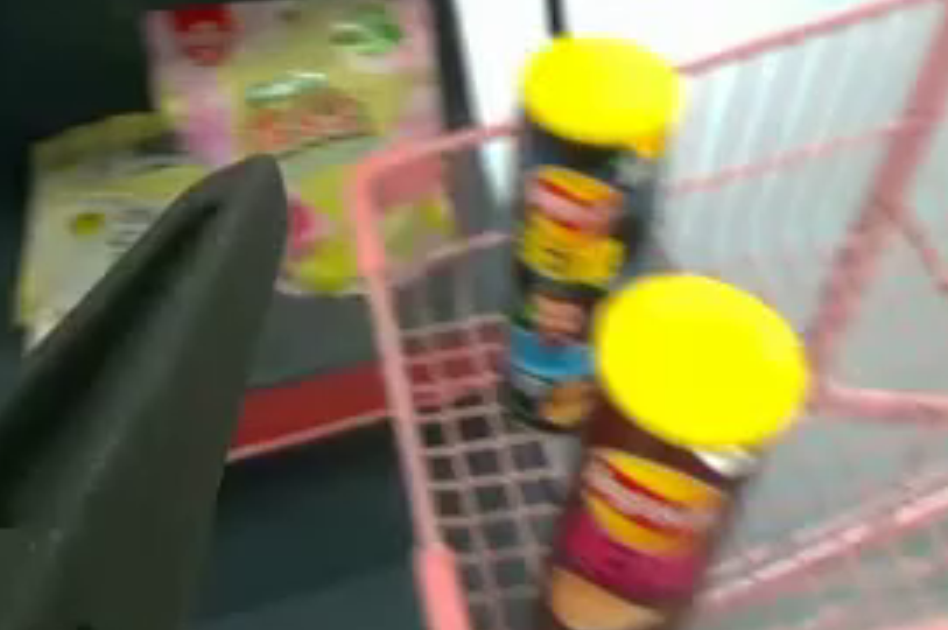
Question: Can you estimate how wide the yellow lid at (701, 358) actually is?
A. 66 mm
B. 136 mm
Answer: A.

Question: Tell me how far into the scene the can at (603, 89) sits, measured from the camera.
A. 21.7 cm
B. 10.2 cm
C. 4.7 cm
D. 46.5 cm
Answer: D.

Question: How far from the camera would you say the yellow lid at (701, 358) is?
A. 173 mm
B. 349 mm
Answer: B.

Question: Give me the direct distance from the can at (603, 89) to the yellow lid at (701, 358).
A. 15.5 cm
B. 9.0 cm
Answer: A.

